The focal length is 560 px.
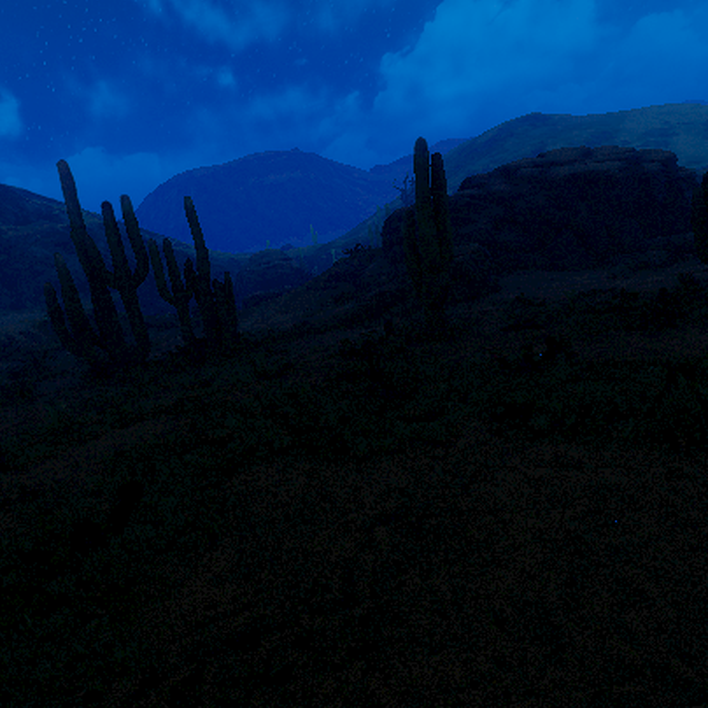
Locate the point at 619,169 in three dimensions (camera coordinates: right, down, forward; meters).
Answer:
(9.46, -6.59, 21.64)

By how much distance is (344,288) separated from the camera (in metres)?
25.0

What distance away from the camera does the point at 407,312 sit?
16.2 m

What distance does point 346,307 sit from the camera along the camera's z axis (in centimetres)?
1795

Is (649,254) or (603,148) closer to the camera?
(649,254)

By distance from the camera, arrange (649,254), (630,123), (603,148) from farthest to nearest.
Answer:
(630,123)
(603,148)
(649,254)

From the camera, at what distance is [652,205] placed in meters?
20.6

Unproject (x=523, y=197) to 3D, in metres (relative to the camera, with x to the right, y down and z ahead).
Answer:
(6.48, -6.04, 22.97)

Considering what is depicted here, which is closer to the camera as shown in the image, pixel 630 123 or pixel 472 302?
pixel 472 302

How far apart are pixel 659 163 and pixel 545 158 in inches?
177

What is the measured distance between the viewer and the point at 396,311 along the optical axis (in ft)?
53.2

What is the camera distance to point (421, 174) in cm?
1034

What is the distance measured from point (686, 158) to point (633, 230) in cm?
5465

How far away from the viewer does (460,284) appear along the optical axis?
55.7 feet

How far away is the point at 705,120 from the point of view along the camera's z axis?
7400 centimetres

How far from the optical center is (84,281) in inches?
1644

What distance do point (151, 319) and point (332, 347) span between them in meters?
17.6

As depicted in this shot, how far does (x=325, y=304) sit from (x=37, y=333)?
1447 centimetres

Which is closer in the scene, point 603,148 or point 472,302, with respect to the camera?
point 472,302

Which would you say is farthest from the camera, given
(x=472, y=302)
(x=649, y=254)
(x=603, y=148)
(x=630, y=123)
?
(x=630, y=123)

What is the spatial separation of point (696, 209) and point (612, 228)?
1114cm

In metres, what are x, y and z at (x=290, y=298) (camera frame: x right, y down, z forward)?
(-3.04, -2.53, 26.12)

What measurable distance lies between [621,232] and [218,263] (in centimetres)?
4329
